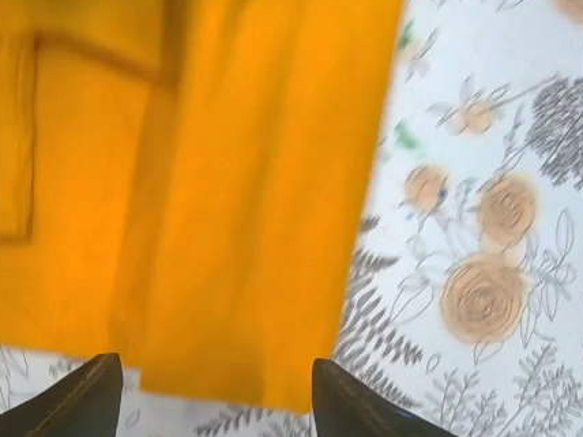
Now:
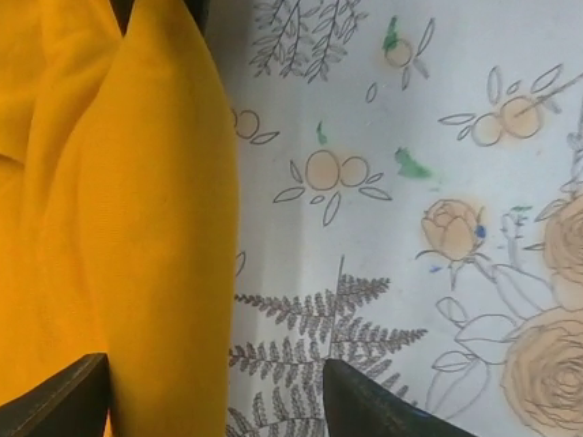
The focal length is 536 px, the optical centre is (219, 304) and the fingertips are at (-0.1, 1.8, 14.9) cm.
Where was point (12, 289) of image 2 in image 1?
[100, 176]
